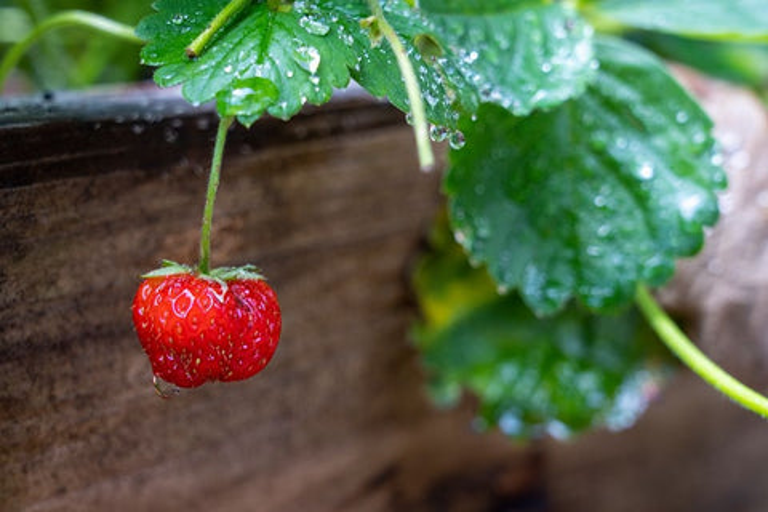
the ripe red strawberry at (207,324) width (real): 2.8 cm
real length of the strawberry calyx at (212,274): 2.3 cm
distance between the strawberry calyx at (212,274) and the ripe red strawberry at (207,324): 1.2 cm
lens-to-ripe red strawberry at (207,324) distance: 22.0 cm
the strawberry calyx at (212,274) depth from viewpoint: 22.8 cm
